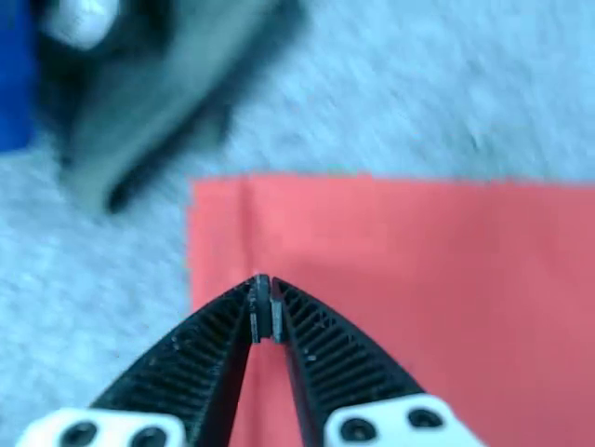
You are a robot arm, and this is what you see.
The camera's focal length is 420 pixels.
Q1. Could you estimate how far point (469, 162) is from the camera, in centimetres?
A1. About 16.0 cm

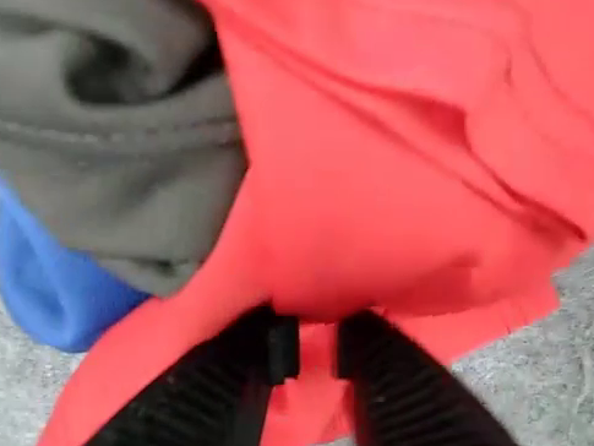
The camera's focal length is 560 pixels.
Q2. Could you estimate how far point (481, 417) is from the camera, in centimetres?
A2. About 8.9 cm

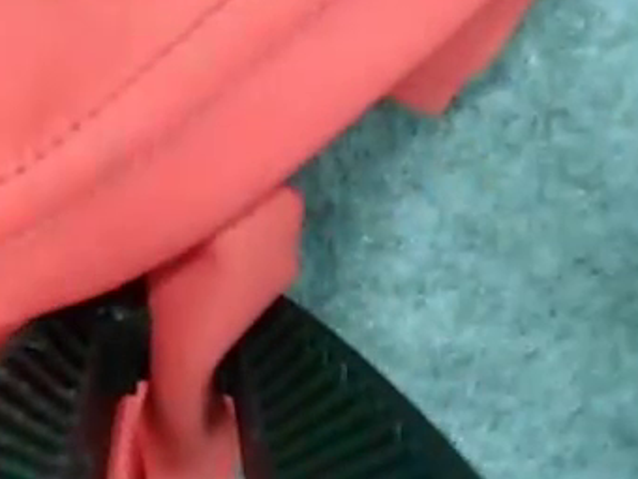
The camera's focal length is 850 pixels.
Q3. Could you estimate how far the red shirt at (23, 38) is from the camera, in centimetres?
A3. About 10.1 cm

